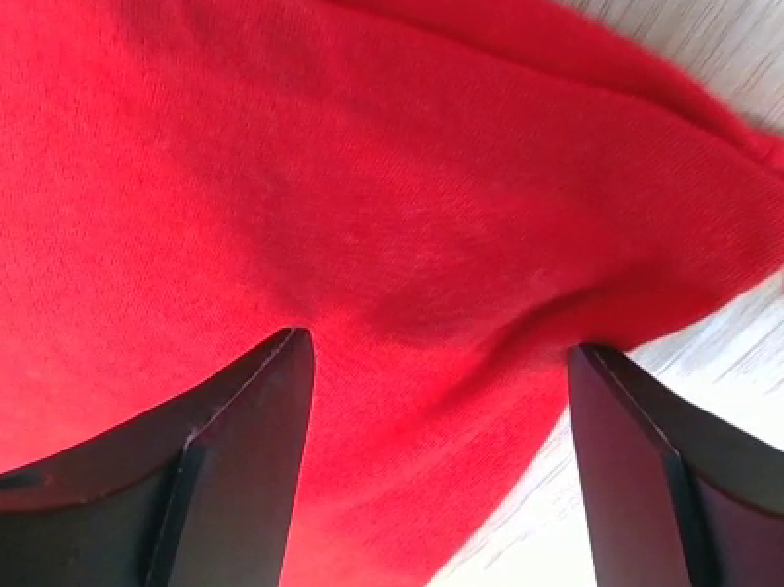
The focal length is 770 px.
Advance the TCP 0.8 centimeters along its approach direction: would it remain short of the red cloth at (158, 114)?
Yes
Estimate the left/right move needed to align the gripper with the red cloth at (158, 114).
46 millimeters left
